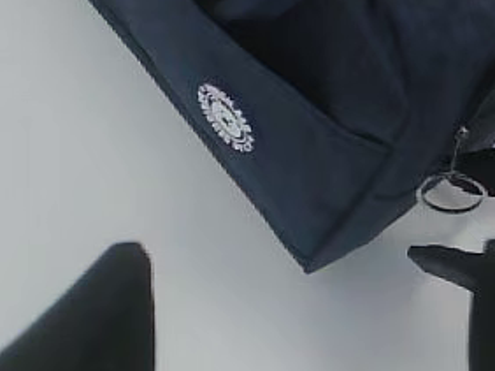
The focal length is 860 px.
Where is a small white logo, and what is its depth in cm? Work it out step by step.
Position in the image: (218, 108)
Opposite edges: (201, 86), (250, 150)
Span in the image = sqrt((250 - 201)^2 + (150 - 86)^2) = 81 px
Real span ≈ 3.0 cm
Distance from the camera = focal length * real span / span in the image = 860 * 3.0 / 81 = 31.9 cm
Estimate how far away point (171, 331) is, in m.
0.390
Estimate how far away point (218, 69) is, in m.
0.306
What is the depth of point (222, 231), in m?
0.411
